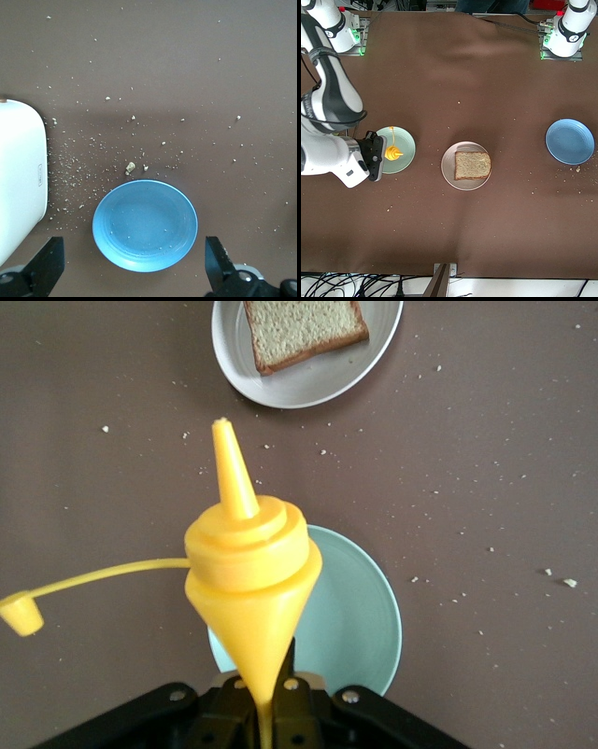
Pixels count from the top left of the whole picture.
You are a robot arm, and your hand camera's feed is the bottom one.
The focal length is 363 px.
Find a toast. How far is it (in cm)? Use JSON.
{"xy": [304, 329], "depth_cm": 34.8}
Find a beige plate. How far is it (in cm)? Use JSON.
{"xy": [308, 380], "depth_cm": 36.9}
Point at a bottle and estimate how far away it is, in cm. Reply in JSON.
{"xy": [250, 571], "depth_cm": 10.0}
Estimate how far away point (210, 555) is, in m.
0.101
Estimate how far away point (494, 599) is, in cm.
31.3
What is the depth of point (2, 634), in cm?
53.1
